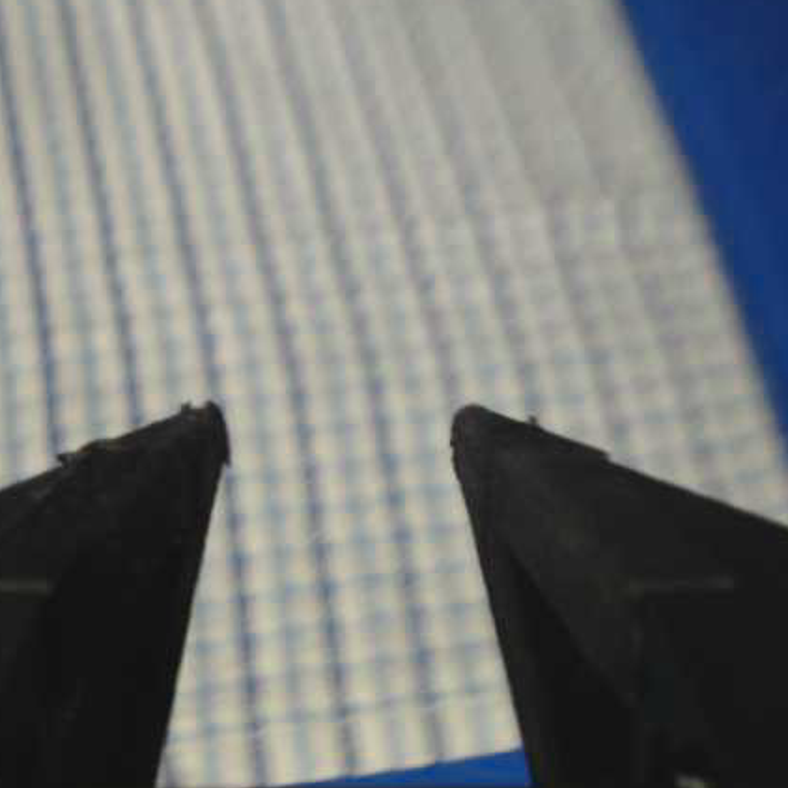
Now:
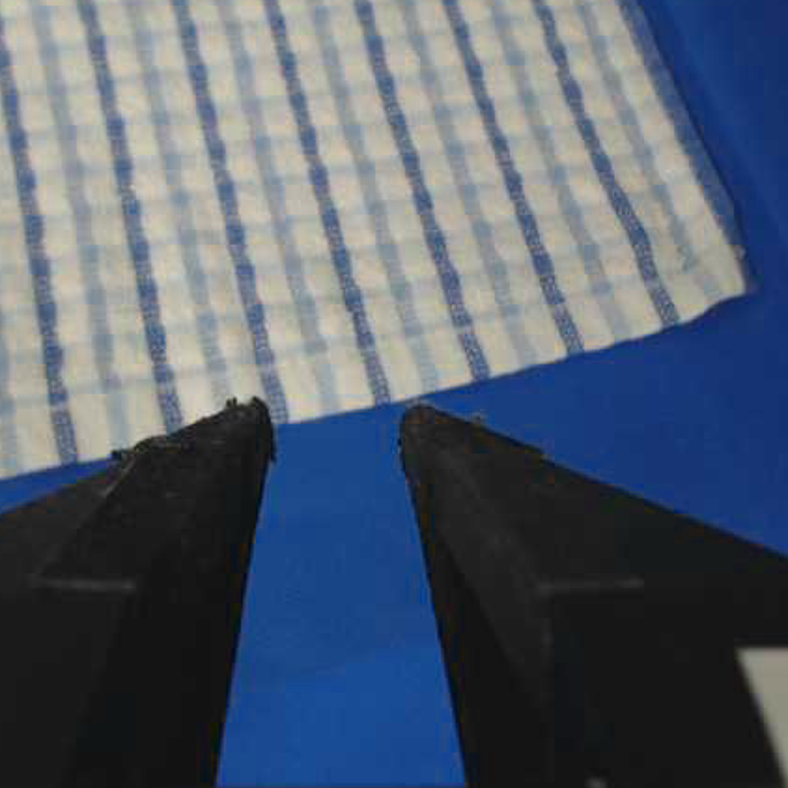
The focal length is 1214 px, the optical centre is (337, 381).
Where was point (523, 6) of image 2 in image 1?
[662, 371]
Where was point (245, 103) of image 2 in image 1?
[421, 454]
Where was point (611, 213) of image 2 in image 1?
hidden
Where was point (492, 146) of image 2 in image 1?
hidden
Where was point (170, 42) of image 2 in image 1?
[359, 394]
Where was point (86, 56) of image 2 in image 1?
[288, 405]
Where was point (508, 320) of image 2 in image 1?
hidden
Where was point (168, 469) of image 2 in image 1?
on the gripper
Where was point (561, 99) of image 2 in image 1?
[693, 462]
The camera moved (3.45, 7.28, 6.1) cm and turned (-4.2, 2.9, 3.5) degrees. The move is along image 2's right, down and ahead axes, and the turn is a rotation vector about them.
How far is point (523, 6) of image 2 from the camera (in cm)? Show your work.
In image 1: (662, 371)
Lens distortion: small
Without the rotation = (662, 371) rotated by (4.2, -2.9, -3.5) degrees = (594, 265)
Disparity in y = 265 - 6 = 259 px
Pixels from centre = 265 - 381 = -116 px
Depth = (focal length · move down - pixels from centre · move ahead) / disparity = (1214 · 7.28 - (-116) · 6.1) / 259 = (8837.92 - (-707.6)) / 259 = 9545.52 / 259 = 36.9 cm
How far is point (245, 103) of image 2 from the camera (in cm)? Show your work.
In image 1: (421, 454)
Lens distortion: small
Without the rotation = (421, 454) rotated by (4.2, -2.9, -3.5) degrees = (361, 362)
Disparity in y = 362 - 103 = 259 px
Pixels from centre = 362 - 381 = -19 px
Depth = (focal length · move down - pixels from centre · move ahead) / disparity = (1214 · 7.28 - (-19) · 6.1) / 259 = (8837.92 - (-115.9)) / 259 = 8953.82 / 259 = 34.6 cm
